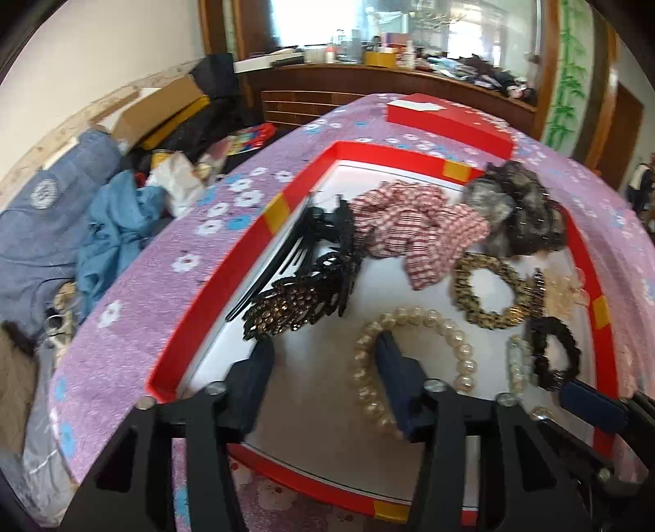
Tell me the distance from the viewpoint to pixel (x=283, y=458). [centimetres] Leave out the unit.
9.3
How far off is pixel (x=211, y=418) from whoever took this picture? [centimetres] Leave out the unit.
6.2
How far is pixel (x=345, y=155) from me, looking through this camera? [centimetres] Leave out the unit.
24.2
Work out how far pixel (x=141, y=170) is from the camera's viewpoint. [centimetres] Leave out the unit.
64.8
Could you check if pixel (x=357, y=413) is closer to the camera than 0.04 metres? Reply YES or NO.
NO.
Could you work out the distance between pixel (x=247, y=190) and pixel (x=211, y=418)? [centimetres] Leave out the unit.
21.2
